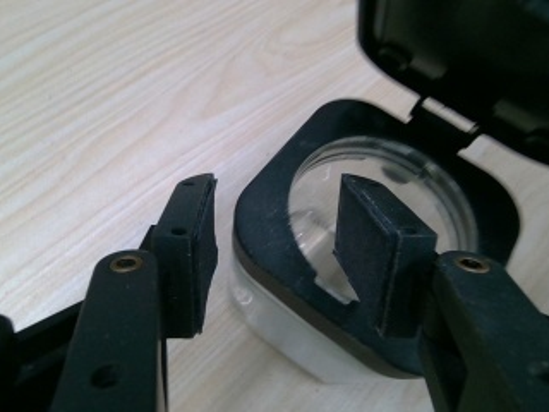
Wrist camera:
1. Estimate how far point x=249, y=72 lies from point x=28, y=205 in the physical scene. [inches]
6.1 inches
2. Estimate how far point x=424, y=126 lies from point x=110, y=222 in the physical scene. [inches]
5.9 inches
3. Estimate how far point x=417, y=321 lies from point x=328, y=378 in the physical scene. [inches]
3.9 inches
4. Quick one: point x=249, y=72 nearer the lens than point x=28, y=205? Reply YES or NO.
NO
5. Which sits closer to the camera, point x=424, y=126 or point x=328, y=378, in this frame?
Point x=424, y=126
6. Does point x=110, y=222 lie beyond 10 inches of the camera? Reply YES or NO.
NO
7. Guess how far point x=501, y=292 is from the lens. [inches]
2.6 inches
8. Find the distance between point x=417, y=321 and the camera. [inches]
3.1 inches
